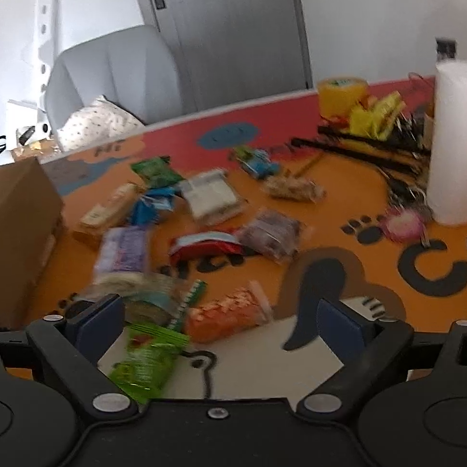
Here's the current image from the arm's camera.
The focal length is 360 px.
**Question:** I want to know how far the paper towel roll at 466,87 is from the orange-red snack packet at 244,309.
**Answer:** Approximately 24 cm

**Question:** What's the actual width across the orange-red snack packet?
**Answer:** Approximately 3 cm

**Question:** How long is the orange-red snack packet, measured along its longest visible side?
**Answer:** Approximately 7 cm

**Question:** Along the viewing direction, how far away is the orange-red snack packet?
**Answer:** Approximately 26 cm

